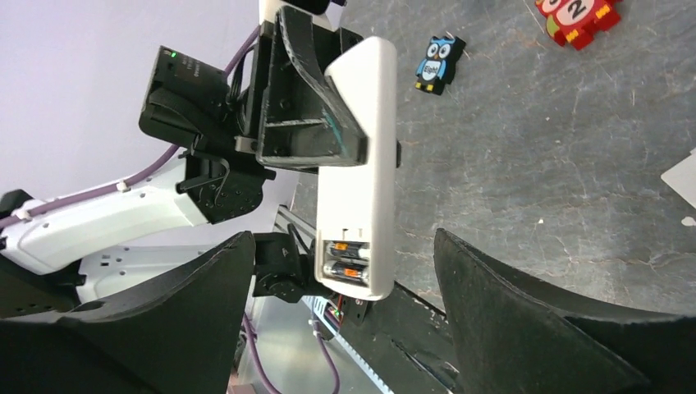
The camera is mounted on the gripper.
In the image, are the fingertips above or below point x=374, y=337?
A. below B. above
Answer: B
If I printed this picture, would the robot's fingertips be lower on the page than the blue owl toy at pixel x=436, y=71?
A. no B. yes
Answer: B
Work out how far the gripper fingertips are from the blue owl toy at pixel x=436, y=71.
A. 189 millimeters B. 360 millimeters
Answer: B
